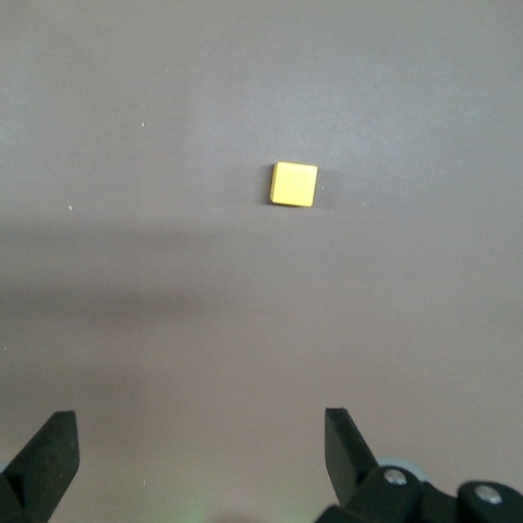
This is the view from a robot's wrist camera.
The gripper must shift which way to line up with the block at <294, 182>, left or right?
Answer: right
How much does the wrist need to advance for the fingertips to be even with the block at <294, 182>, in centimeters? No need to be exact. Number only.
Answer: 37
